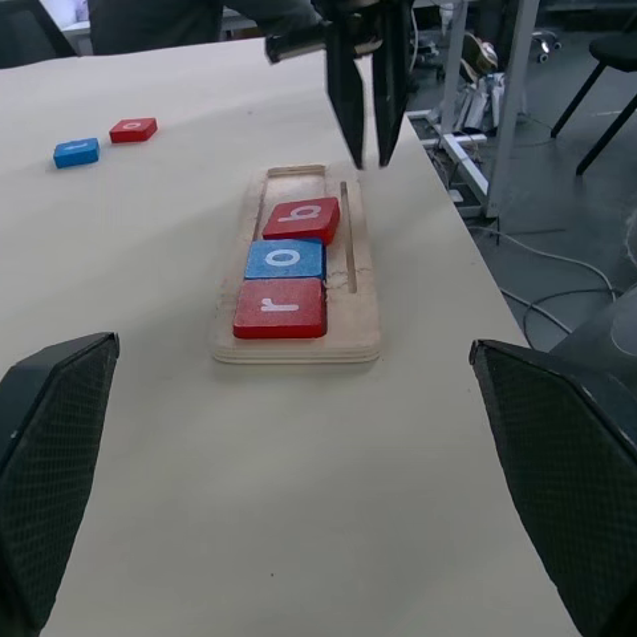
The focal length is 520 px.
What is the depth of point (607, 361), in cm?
34.1
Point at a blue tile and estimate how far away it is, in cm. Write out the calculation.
Location: (285, 258)
Opposite edges: (248, 260), (324, 258)
Size in pixels = √((324 - 248)² + (260 - 258)²) = 76 px
Physical size ≈ 3.1 cm
Distance = focal length · physical size / size in pixels = 520 · 3.1 / 76 = 21.2 cm
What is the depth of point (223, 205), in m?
0.289
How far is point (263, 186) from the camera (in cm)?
28.8
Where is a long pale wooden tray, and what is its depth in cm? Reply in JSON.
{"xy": [353, 339], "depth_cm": 17.8}
